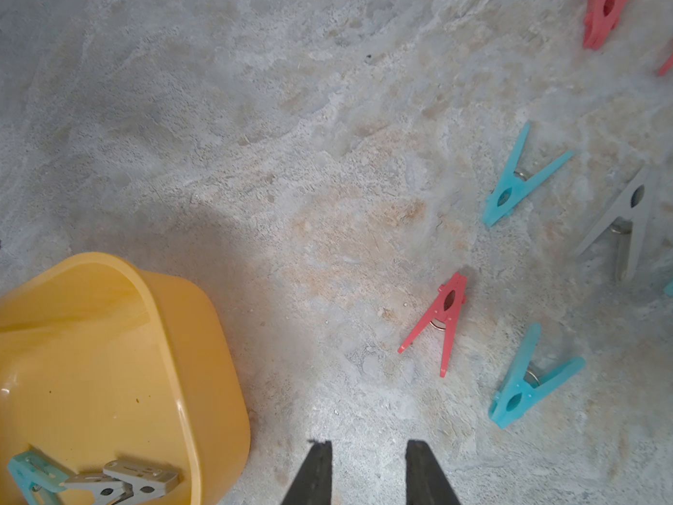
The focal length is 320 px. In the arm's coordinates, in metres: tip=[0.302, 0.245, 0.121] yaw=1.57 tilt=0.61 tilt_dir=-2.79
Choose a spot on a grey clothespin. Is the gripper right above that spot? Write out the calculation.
Grey clothespin: pixel (625, 217)
Where the gripper would land: (413, 374)
Offset right in the picture ≈ 0.115 m
Offset up in the picture ≈ 0.084 m
Picture right, in the arm's axes = (cos(yaw), sin(yaw)) = (cos(1.57), sin(1.57)) = (0.001, 1.000)
Picture up, in the arm's axes = (-sin(yaw), cos(yaw)) = (-1.000, 0.001)
Move = offset right × picture right + offset up × picture up = 0.115 × (0.001, 1.000) + 0.084 × (-1.000, 0.001) = (-0.084, 0.115) m
New position = tip + move = (0.302, 0.245) + (-0.084, 0.115) = (0.218, 0.360) m
Length of the move = √((-0.084)² + 0.115²) = 0.142 m
Lined up (within 0.02 m)? 0.142 ≥ 0.02, so no
